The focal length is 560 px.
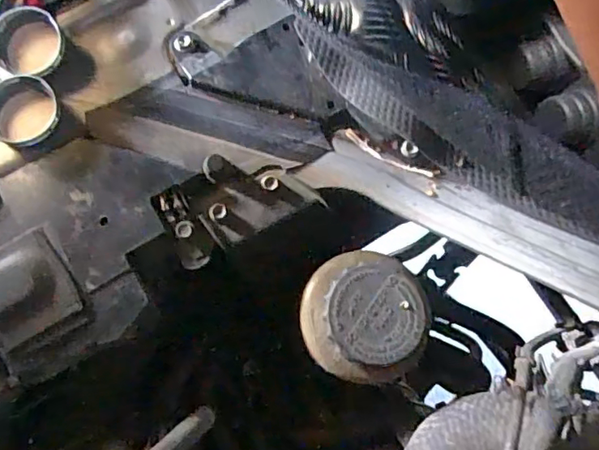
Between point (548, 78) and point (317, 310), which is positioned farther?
point (548, 78)

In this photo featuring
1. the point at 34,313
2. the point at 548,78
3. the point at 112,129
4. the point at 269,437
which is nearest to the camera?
the point at 34,313

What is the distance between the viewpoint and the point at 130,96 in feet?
1.314

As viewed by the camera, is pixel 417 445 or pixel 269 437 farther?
pixel 269 437

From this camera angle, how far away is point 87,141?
38.5cm

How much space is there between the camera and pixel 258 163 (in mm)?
396

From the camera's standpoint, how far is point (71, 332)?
0.352 metres

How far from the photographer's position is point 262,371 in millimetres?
492

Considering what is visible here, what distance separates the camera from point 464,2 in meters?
0.539

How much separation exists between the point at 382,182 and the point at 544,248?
110 mm

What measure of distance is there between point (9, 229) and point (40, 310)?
0.193 ft

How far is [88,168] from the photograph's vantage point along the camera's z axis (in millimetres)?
378

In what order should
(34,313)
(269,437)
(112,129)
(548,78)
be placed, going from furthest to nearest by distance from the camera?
(548,78) > (269,437) > (112,129) > (34,313)

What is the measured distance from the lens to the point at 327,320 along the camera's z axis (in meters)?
0.367

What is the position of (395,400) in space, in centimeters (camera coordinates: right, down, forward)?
(7.9, 14.5, 48.4)

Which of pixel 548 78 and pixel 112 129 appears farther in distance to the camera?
pixel 548 78

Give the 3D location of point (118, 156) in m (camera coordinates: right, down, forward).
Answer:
(-0.127, -0.049, 0.384)

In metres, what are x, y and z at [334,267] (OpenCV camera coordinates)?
(0.023, 0.029, 0.397)

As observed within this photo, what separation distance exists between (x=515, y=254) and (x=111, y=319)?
262 mm

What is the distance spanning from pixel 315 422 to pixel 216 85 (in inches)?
11.43

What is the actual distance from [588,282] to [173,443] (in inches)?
10.92

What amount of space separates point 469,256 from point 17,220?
1.903ft

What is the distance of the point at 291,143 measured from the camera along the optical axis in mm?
401
